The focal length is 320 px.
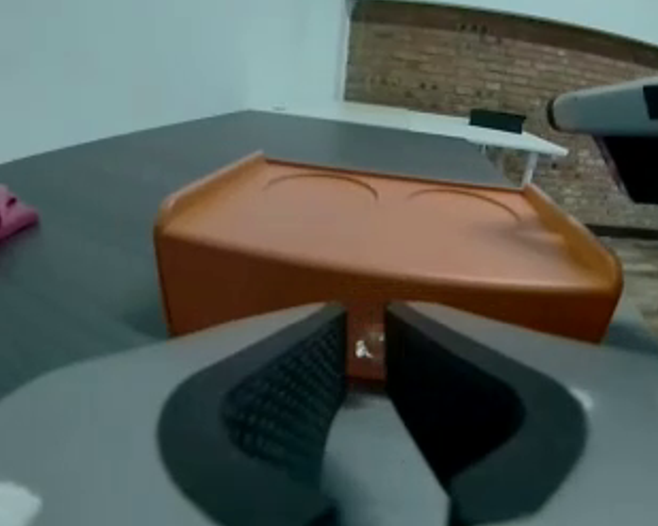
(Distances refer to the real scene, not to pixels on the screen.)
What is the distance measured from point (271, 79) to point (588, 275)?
4.210ft

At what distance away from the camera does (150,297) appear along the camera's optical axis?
0.21 meters

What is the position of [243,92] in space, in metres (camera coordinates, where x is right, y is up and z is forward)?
(-0.303, 0.554, 0.966)

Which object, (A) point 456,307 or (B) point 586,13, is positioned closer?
(A) point 456,307

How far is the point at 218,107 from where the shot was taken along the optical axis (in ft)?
2.83

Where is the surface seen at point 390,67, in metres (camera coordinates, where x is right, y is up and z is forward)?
(0.344, 1.091, 1.556)

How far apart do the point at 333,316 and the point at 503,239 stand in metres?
0.12

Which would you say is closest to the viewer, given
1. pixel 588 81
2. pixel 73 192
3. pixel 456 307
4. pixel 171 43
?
pixel 456 307

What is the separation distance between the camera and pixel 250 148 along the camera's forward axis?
562mm

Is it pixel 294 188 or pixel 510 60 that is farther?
pixel 510 60

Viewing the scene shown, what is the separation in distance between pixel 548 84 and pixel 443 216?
1.94m

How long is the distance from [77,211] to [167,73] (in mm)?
515

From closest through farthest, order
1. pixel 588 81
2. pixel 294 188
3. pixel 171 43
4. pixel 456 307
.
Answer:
pixel 456 307 < pixel 294 188 < pixel 171 43 < pixel 588 81

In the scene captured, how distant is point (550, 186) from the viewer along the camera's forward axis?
1724 mm

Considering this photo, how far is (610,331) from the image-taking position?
0.636 ft

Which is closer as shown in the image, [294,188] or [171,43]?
[294,188]

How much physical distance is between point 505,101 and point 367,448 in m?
1.96

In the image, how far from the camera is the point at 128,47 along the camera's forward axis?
491mm

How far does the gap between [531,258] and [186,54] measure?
0.84 metres

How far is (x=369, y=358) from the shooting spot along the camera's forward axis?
0.558 ft

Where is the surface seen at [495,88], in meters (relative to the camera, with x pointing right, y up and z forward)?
(0.955, 0.944, 1.487)

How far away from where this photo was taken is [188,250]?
0.15 metres

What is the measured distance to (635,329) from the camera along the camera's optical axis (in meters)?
0.19
